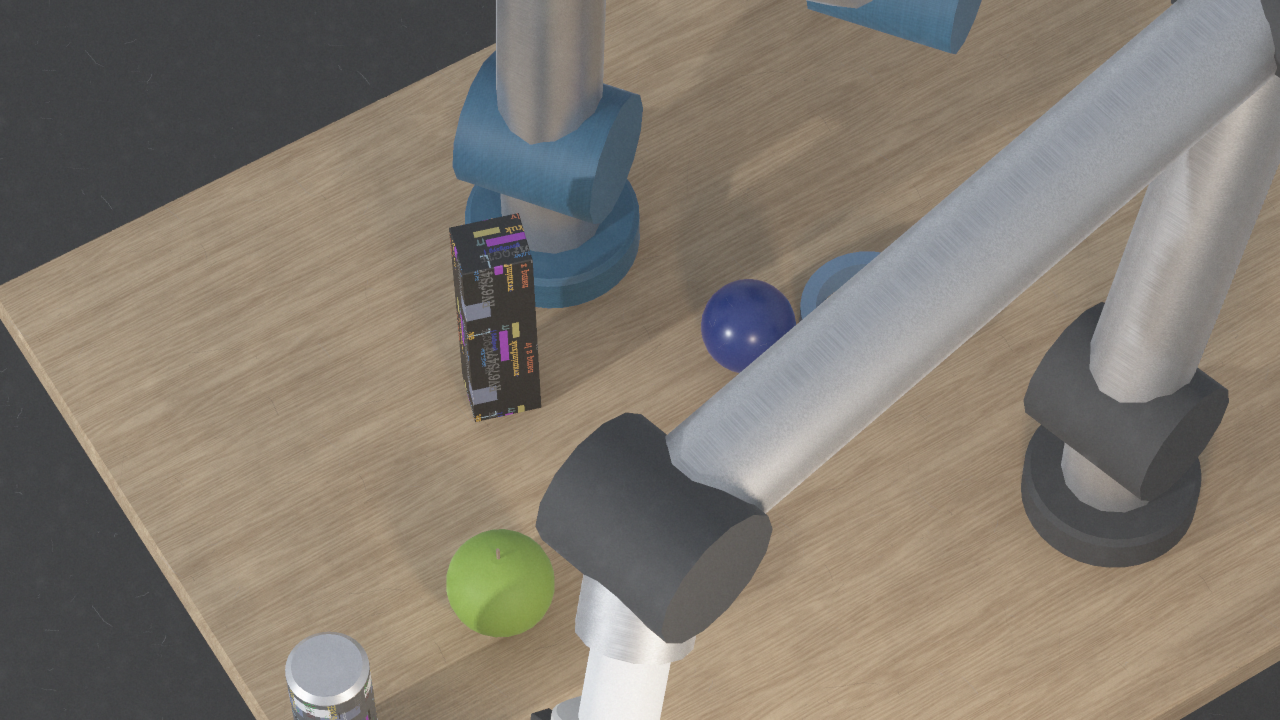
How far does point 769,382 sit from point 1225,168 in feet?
1.119

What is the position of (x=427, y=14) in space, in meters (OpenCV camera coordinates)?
(-0.230, -0.373, 3.862)

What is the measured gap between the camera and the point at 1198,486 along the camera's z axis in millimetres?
2433

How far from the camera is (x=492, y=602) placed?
7.746ft

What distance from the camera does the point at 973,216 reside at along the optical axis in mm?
2052

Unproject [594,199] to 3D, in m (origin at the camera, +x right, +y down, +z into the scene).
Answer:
(-0.031, -0.110, 2.456)

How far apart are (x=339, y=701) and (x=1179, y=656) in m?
0.573

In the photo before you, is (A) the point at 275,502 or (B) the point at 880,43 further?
(B) the point at 880,43

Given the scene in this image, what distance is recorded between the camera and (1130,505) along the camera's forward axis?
241.5 cm

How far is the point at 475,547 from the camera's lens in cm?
237.6

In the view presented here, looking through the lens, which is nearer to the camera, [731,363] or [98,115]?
[731,363]

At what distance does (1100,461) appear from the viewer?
2.350 m

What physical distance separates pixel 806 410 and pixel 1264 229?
0.681 metres

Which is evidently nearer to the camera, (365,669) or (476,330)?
(365,669)

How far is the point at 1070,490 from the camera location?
7.972ft

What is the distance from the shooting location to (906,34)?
2.409m

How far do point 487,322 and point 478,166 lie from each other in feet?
0.406
